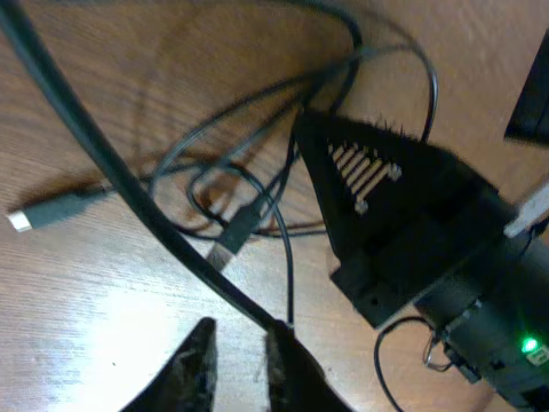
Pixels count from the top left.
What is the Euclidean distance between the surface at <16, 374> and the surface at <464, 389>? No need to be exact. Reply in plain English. distance from the surface at <16, 374> to the surface at <464, 389> is roughly 67 cm
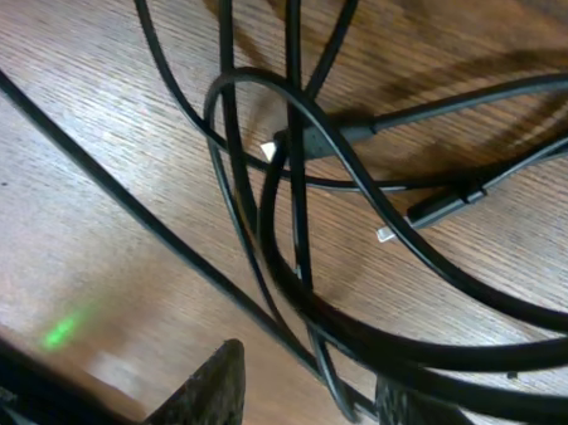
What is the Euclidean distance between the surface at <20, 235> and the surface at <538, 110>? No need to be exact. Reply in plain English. distance from the surface at <20, 235> to the surface at <538, 110> is roughly 26 cm
